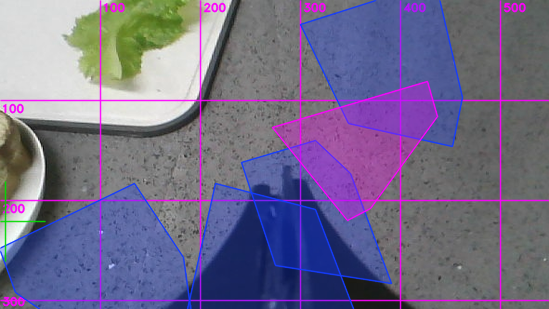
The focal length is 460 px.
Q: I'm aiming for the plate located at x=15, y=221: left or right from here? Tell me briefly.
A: Hmm, left.
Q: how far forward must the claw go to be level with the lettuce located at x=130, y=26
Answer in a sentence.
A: It's 34 cm.
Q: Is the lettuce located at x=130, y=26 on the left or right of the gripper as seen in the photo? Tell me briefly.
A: Left, that's it.
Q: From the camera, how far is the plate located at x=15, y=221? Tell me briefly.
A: 32 cm or so.
